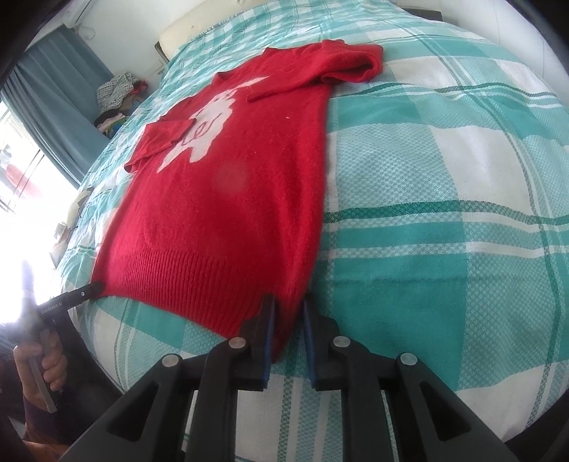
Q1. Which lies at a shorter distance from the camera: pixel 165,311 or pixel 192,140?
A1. Pixel 165,311, by the look of it.

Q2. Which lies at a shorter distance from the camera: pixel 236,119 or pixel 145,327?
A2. Pixel 145,327, by the look of it.

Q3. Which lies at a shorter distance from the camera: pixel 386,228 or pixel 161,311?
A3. Pixel 386,228, by the look of it.

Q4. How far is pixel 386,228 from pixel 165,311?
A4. I'd say 0.165 metres.

